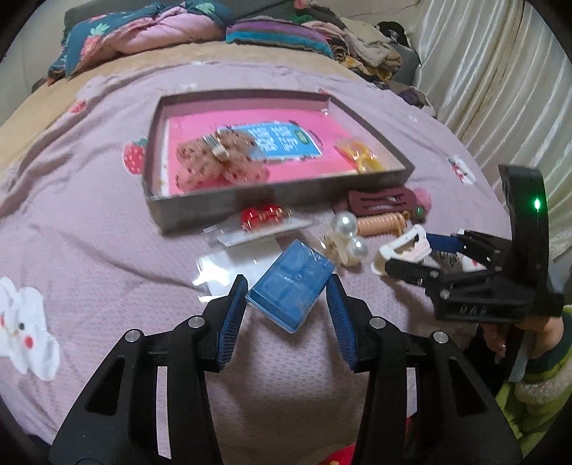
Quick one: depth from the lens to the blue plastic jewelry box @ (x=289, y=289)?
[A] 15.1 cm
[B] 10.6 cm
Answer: B
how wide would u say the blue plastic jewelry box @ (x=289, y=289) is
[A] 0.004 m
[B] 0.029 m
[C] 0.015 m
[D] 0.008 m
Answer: B
